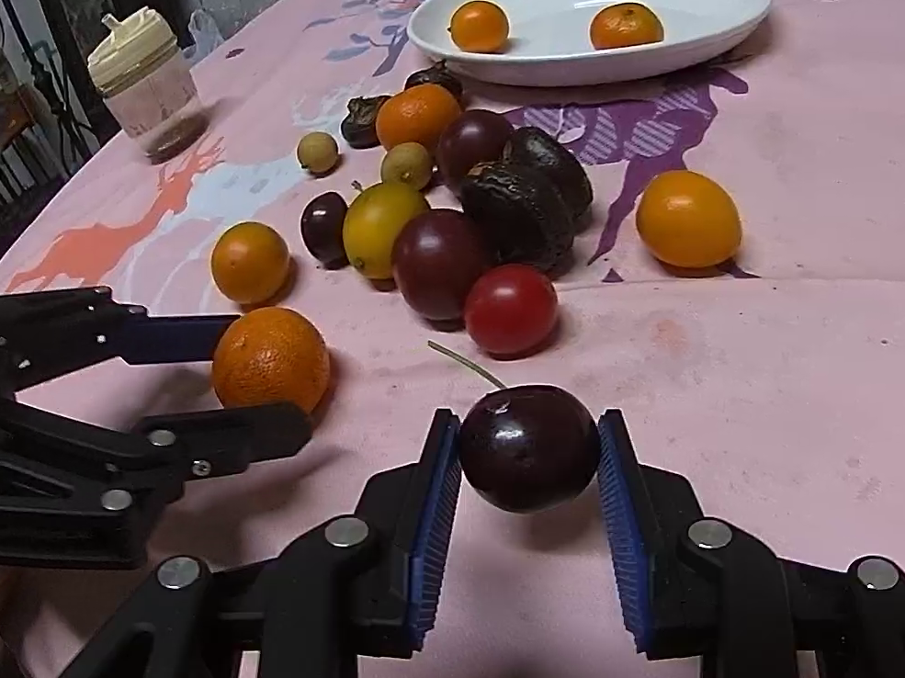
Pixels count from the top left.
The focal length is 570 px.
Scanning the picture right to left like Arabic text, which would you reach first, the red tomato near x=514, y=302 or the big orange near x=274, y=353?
the red tomato
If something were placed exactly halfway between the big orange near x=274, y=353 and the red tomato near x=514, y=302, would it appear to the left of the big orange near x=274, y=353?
no
